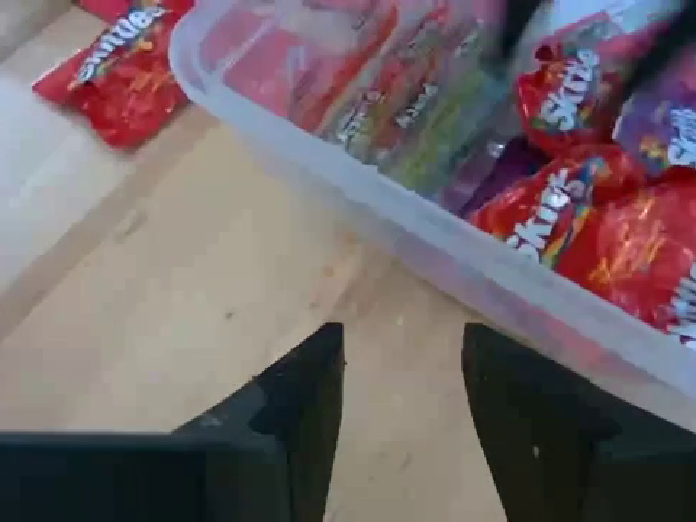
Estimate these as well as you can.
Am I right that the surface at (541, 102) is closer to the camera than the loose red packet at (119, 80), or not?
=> yes
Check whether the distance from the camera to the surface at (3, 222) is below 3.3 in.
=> no
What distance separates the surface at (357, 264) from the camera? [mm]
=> 187 mm
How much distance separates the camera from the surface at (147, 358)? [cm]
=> 17.0 cm
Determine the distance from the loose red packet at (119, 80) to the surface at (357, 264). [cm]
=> 13.9 cm
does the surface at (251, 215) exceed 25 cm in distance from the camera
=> no
